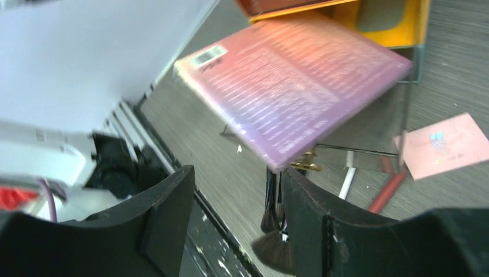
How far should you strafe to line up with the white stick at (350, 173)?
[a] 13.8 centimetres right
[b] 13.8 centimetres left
[a]

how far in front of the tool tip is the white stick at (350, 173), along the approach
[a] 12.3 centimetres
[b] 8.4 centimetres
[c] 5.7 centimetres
[b]

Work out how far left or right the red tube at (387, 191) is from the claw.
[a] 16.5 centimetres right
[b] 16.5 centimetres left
[a]

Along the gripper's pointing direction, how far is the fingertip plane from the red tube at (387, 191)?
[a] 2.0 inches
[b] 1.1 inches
[a]

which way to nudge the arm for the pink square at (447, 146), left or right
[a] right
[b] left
[a]

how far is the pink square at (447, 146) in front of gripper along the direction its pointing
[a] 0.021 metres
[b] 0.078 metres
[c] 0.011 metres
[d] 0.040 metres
[b]

